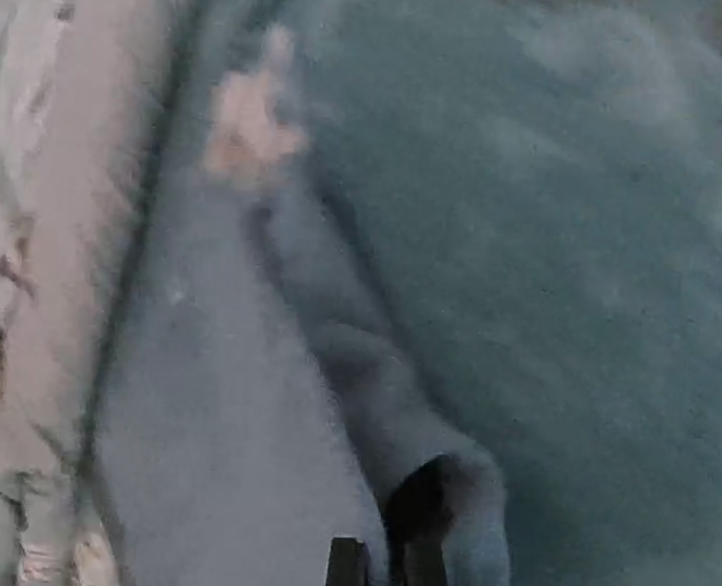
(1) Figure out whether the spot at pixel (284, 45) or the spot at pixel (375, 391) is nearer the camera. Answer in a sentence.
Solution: Measured from the camera, the closer of the spot at pixel (375, 391) and the spot at pixel (284, 45) is the spot at pixel (375, 391).
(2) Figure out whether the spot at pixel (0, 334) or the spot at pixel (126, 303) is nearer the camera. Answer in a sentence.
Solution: Measured from the camera, the closer of the spot at pixel (126, 303) and the spot at pixel (0, 334) is the spot at pixel (126, 303).
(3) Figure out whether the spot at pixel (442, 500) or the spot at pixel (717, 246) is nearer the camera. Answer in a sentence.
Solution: Measured from the camera, the closer of the spot at pixel (717, 246) and the spot at pixel (442, 500) is the spot at pixel (717, 246).
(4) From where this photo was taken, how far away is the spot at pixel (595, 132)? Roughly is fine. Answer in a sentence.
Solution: The camera sees the spot at pixel (595, 132) at a depth of 0.13 metres.
